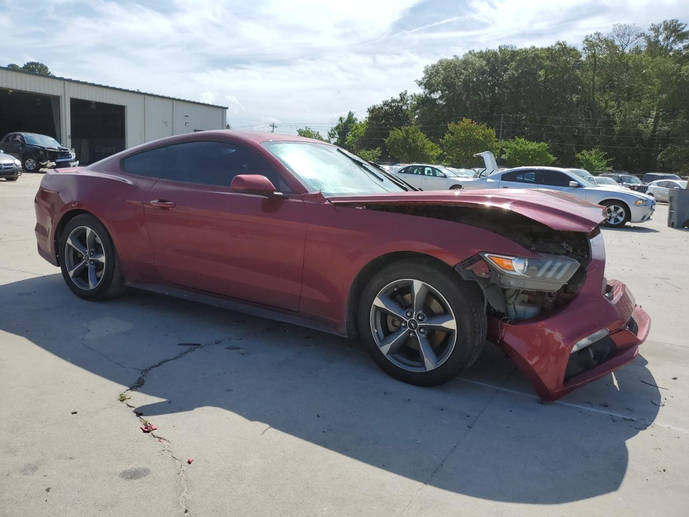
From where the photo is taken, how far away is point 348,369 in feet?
11.6

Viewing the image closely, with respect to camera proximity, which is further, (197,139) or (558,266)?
(197,139)

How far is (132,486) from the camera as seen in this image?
2.25 m

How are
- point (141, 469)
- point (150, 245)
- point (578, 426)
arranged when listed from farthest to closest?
point (150, 245) → point (578, 426) → point (141, 469)

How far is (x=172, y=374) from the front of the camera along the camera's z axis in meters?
3.34

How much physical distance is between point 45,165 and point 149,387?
24512mm

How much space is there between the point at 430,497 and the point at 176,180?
304 cm

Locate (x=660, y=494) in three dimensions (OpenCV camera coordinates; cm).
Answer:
(135, 101, 235)

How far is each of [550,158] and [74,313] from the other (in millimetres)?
46175

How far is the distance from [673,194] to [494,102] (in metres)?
62.6

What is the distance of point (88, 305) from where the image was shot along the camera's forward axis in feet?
15.1

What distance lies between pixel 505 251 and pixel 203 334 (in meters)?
2.27

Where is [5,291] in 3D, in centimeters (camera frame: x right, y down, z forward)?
(-301, 29, 488)

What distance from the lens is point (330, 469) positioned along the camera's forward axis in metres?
2.43

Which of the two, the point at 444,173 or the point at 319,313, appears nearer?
the point at 319,313

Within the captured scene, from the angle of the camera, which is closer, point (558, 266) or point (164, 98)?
point (558, 266)

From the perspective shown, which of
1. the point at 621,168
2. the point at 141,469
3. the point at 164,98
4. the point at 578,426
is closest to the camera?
the point at 141,469

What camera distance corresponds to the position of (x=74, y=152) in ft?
84.4

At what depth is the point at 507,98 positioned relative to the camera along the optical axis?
71812 mm

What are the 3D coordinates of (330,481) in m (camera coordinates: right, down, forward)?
(-0.06, 0.95, 2.35)

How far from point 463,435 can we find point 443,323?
644 mm

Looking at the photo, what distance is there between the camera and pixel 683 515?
2.21 metres

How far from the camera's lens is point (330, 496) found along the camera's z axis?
2242 mm
